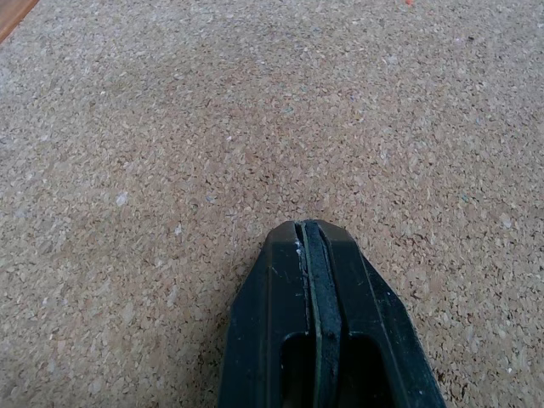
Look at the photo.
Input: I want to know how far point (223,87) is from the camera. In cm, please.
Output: 13.7 cm, roughly.
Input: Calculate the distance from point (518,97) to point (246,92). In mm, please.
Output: approx 108 mm
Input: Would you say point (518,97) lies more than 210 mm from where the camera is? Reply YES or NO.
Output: NO
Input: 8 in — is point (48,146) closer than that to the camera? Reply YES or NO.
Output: YES
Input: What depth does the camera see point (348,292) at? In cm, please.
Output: Depth: 6.5 cm.
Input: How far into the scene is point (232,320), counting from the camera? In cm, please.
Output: Looks like 6.5 cm.
